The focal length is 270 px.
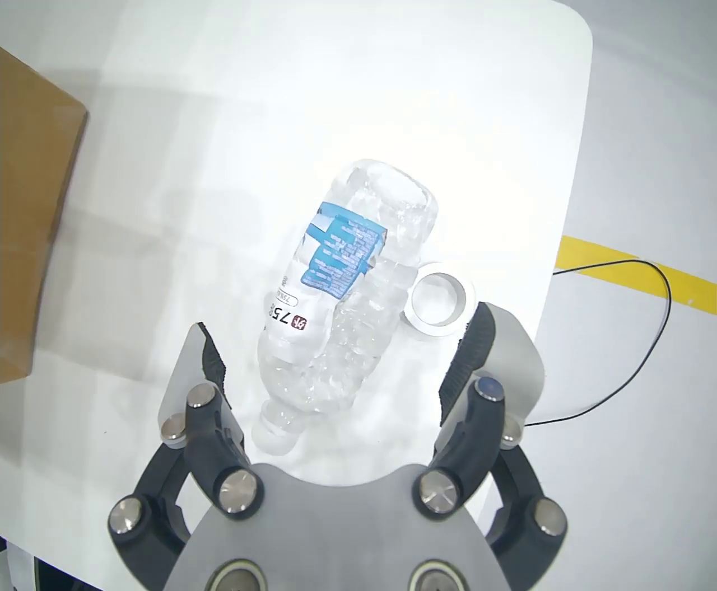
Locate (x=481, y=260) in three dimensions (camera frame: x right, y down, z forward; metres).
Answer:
(0.089, -0.021, 0.191)

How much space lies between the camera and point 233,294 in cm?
19.8

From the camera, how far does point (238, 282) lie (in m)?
0.20

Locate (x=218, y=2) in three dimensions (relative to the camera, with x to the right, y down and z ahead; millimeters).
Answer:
(-108, -228, 192)

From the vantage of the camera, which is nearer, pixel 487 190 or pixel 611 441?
pixel 487 190

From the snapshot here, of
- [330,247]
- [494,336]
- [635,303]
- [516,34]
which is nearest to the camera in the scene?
[494,336]

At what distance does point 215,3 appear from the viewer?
0.630 feet

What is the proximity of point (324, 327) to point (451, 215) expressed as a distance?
0.12m

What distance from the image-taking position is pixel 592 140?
75.6 cm

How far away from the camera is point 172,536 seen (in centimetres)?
6.2

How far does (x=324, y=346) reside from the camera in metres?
0.15

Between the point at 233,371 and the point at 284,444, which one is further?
the point at 233,371

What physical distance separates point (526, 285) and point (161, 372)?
0.28 meters

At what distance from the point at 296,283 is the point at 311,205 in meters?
0.08

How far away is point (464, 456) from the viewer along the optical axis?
6.5cm

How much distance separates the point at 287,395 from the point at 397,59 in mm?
243

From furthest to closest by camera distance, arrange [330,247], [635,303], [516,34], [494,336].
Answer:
[635,303] → [516,34] → [330,247] → [494,336]

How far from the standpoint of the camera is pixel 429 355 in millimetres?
193

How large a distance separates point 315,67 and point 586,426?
1087 mm

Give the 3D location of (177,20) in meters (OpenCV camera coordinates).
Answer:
(-0.143, -0.216, 0.193)

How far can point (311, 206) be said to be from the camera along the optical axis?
194 mm

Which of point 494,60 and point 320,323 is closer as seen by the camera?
point 320,323

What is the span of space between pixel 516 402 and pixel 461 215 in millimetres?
145
